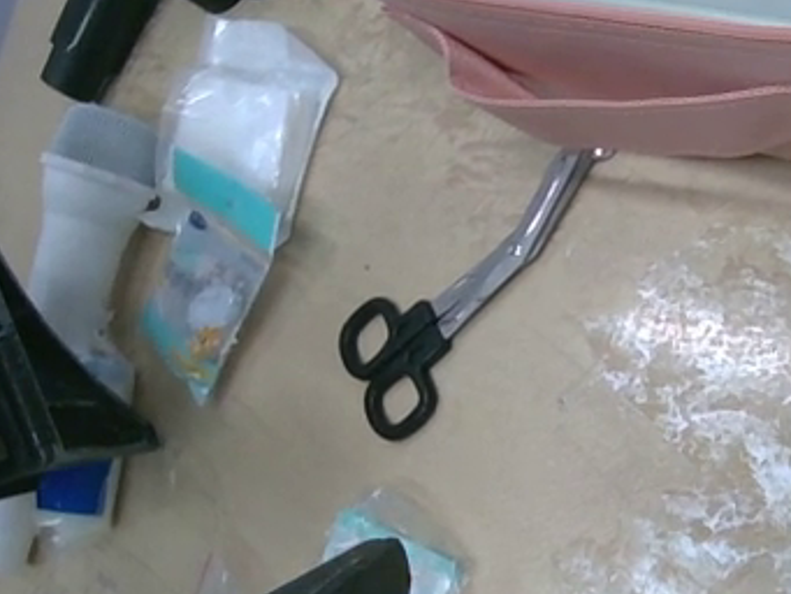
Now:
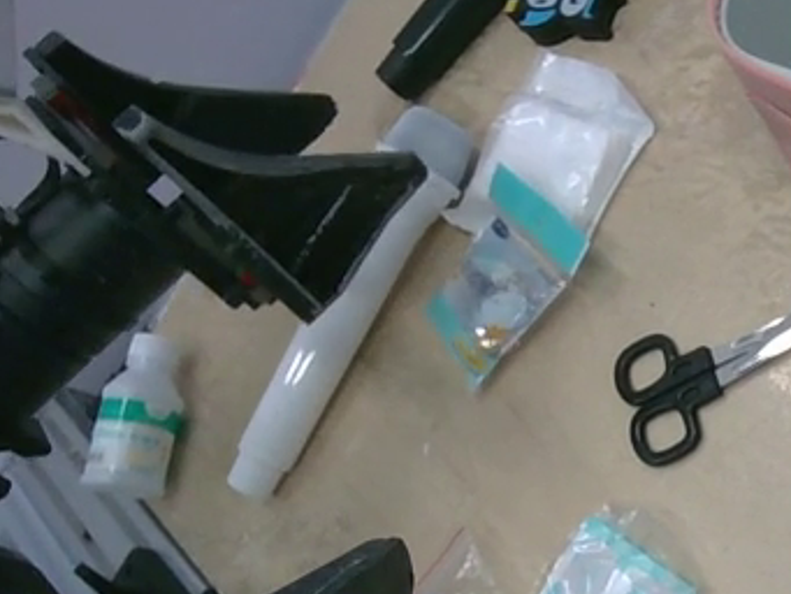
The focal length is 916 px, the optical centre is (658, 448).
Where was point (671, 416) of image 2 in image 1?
[403, 382]
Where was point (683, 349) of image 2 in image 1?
[403, 307]
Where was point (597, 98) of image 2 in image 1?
[275, 57]
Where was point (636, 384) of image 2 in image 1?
[364, 355]
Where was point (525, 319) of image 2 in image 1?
[236, 312]
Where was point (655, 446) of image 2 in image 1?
[393, 419]
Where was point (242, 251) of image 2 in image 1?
out of view
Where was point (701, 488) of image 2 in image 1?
[446, 453]
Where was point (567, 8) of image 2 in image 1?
out of view
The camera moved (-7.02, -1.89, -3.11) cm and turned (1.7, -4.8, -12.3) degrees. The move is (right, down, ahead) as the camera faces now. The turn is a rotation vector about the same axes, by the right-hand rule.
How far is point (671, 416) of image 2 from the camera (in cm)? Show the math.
Same point in image 1: (403, 382)
Lens distortion: small
Corrected for the turn = (403, 382) rotated by (-1.7, 4.8, 12.3) degrees = (500, 366)
Shift in x = 500 - 671 = -171 px
Pixels from centre = 500 - 658 = -158 px
Depth = (focal length · move right - pixels from centre · move ahead) / shift = (916 · (-7.02) - (-158) · (-3.11)) / (-171) = (-6430.32 - 491.38) / (-171) = -6921.7 / (-171) = 40.5 cm
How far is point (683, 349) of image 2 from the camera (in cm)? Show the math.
Same point in image 1: (403, 307)
Lens distortion: small
Corrected for the turn = (403, 307) rotated by (-1.7, 4.8, 12.3) degrees = (516, 295)
Shift in x = 516 - 683 = -167 px
Pixels from centre = 516 - 658 = -142 px
Depth = (focal length · move right - pixels from centre · move ahead) / shift = (916 · (-7.02) - (-142) · (-3.11)) / (-167) = (-6430.32 - 441.62) / (-167) = -6871.94 / (-167) = 41.1 cm
